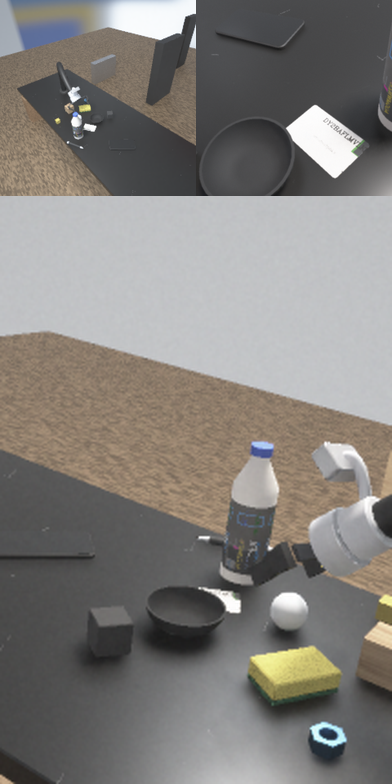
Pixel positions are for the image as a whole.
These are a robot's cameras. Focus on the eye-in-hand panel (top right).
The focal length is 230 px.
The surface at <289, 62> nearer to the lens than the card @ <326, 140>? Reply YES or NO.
NO
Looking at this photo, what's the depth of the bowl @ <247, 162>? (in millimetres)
256 mm
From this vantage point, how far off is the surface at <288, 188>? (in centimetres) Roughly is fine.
23 cm
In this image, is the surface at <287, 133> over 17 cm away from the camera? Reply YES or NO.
YES
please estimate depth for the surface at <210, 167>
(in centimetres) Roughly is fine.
24 cm
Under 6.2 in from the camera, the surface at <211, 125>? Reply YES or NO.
NO
